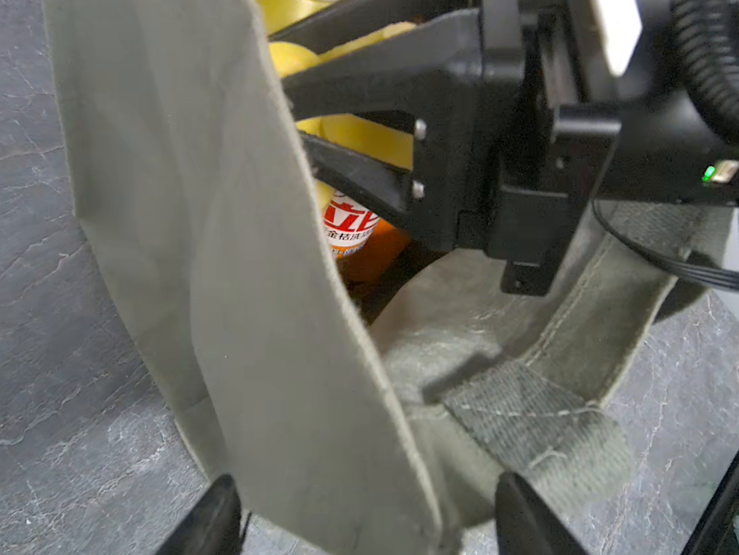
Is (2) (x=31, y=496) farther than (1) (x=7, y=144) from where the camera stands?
No

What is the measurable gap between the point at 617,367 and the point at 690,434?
1.483 ft

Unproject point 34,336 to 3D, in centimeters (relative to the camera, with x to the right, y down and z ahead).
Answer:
(-22.1, 3.5, 29.3)

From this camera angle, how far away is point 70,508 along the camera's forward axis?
267 millimetres

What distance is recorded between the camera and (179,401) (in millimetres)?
301

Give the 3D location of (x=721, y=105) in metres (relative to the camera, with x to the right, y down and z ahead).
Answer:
(0.078, -0.036, 0.095)

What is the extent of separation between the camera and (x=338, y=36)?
0.148m

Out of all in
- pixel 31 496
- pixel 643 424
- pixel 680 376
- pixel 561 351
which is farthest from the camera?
pixel 680 376

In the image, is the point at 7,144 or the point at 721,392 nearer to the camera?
the point at 7,144

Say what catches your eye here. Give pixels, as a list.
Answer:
- shopping bag [183,182]

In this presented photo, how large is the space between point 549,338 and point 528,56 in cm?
8.6

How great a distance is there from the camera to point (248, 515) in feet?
0.971

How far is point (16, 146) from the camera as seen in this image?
13.27 inches

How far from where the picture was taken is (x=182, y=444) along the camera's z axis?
30.1 cm

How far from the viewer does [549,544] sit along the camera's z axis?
0.075 m

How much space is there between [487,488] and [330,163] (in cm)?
9.9

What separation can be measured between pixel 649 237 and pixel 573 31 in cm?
8.6

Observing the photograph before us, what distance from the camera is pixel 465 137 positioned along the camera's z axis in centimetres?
10.6
